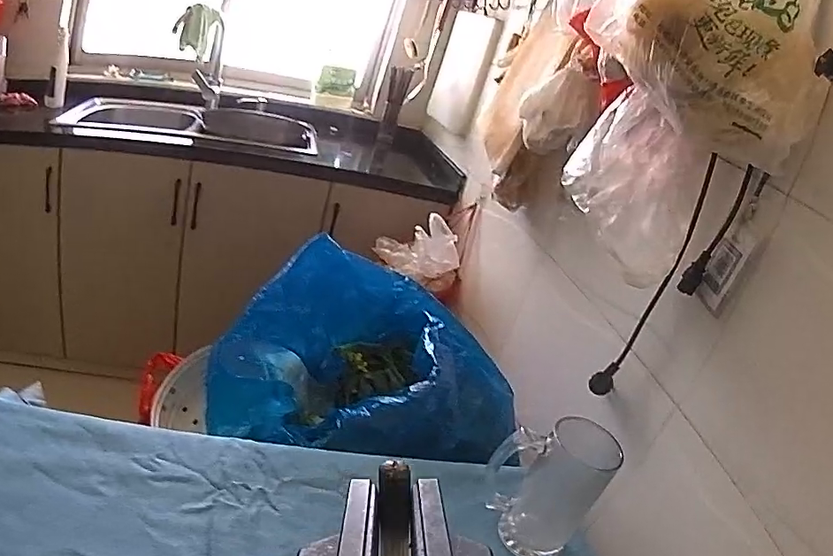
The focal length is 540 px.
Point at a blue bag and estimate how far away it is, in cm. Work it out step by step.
Position in the image: (328, 300)
Edge pixels: (230, 330), (491, 361)
Size in the image = √((491 - 230)² + (361 - 330)²) = 263 px
True size ≈ 40.2 cm
Distance from the camera = focal length × true size / size in the image = 540 × 40.2 / 263 = 82.5 cm
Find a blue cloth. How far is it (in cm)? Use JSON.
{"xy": [68, 531], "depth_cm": 41.4}
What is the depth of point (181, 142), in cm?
122.7
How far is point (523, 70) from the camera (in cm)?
98.3
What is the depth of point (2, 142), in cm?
108.1
